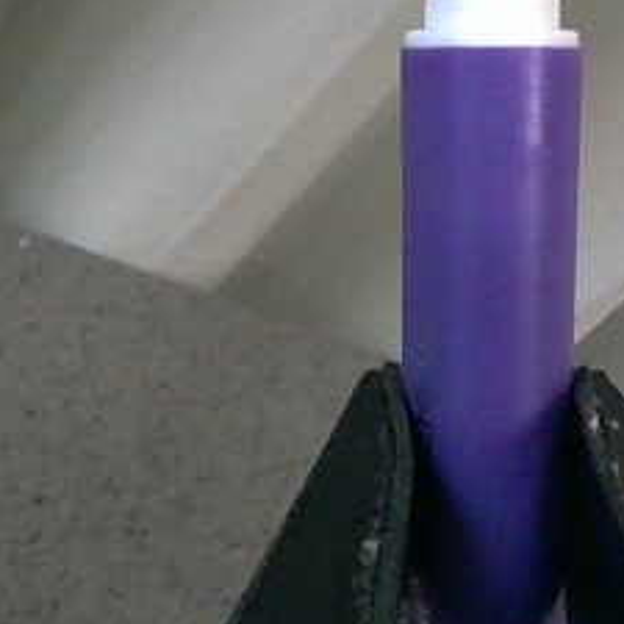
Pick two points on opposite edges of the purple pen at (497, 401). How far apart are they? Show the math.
Real span ≈ 1.2 cm
Edges: (407, 401), (563, 402)
Span in pixels = √((563 - 407)² + (402 - 401)²) = 156 px
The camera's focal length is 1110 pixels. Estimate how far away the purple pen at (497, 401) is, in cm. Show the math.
Depth = focal length · real span / span in pixels = 1110 · 1.2 / 156 = 8.5 cm
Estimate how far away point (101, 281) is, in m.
0.373
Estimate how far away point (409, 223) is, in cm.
9.1
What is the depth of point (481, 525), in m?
0.087
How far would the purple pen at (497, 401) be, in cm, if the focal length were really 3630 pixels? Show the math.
Depth = focal length · real span / span in pixels = 3630 · 1.2 / 156 = 27.9 cm
